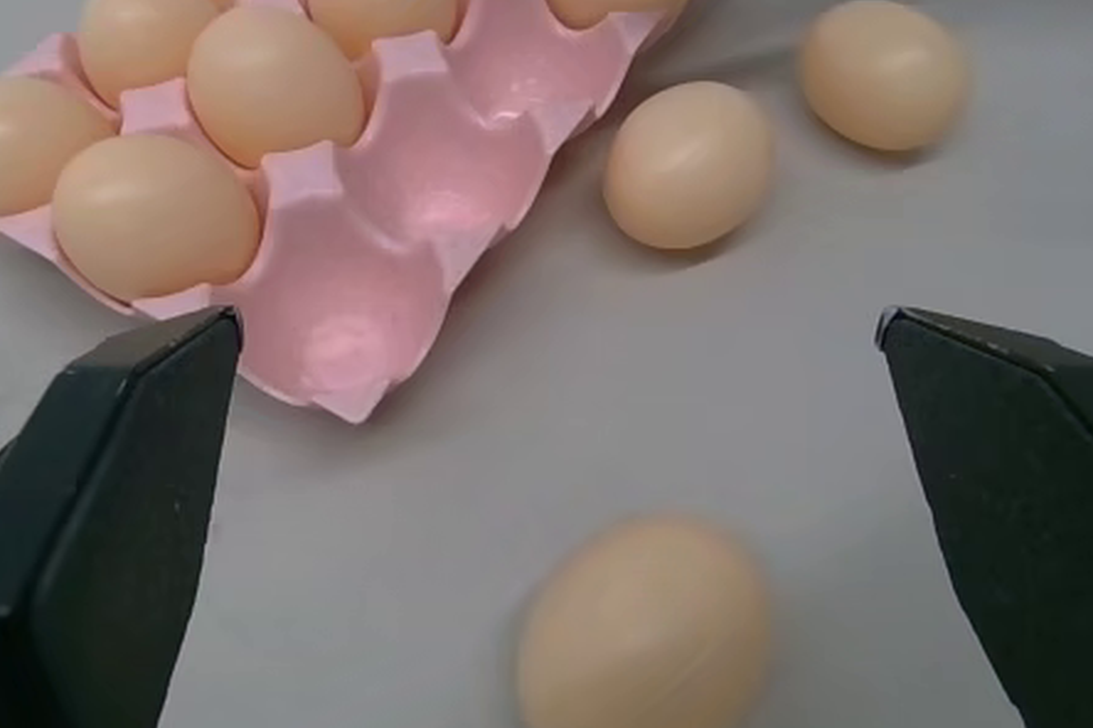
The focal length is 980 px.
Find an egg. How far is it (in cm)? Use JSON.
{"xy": [648, 633], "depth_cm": 14.3}
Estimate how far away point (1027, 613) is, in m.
0.079
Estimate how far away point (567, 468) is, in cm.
19.3
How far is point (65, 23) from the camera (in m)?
0.288
